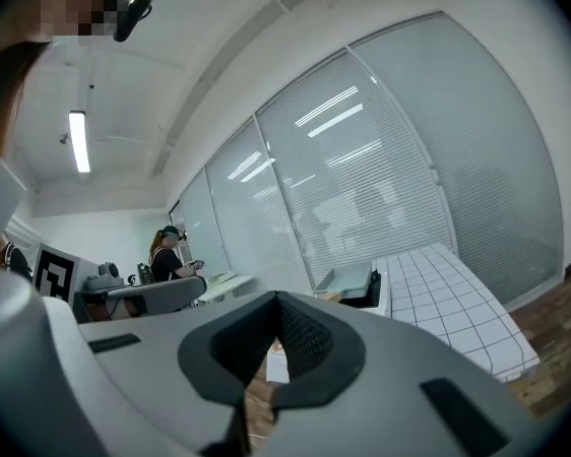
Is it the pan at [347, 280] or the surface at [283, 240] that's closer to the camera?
Comparing the pan at [347, 280] with the surface at [283, 240], the nearer to the camera is the pan at [347, 280].
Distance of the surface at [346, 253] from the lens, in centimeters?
The surface at [346, 253] appears at a camera distance of 106.8 centimeters.
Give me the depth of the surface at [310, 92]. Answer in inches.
The surface at [310, 92] sits 39.3 inches from the camera.
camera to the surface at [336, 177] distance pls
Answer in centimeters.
In camera coordinates, the surface at [336, 177] has a depth of 102.7 centimeters.
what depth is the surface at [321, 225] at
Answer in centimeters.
From where the picture was taken, the surface at [321, 225] is about 115.4 centimeters away.
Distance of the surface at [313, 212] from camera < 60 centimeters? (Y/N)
N
